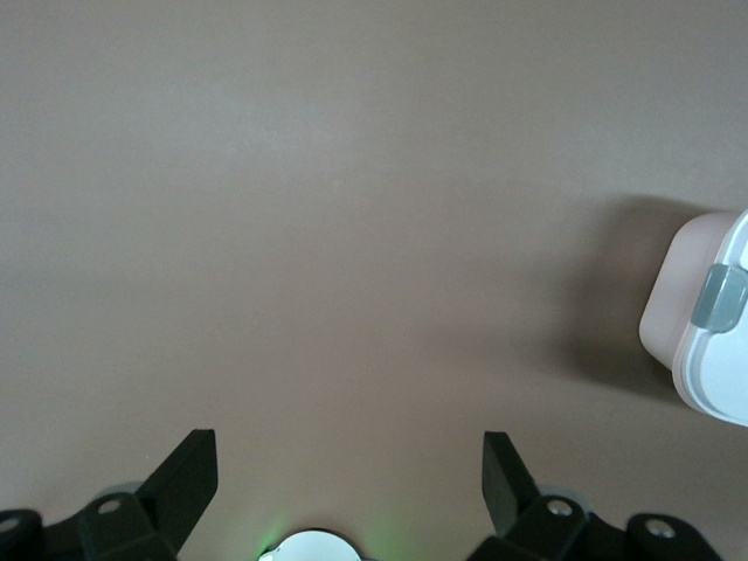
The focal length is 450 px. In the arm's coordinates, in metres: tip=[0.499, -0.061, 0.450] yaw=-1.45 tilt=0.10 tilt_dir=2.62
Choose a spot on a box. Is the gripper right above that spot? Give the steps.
Box: at (707, 321)
Spot straight below the gripper: (390, 275)
Gap right in the picture ~ 0.316 m
Gap up in the picture ~ -0.025 m
Picture right, in the arm's axes = (cos(yaw), sin(yaw)) = (cos(-1.45), sin(-1.45)) = (0.121, -0.993)
Picture up, in the arm's axes = (-sin(yaw), cos(yaw)) = (0.993, 0.121)
Move = gap right * picture right + gap up * picture up = 0.316 * (0.121, -0.993) + (-0.025) * (0.993, 0.121) = (0.013, -0.317) m
Goal = tip + move = (0.499, -0.061) + (0.013, -0.317) = (0.512, -0.378) m
Length of the move = sqrt(0.013**2 + (-0.317)**2) = 0.317 m
Lined up (within 0.02 m)? 0.317 >= 0.02, so no
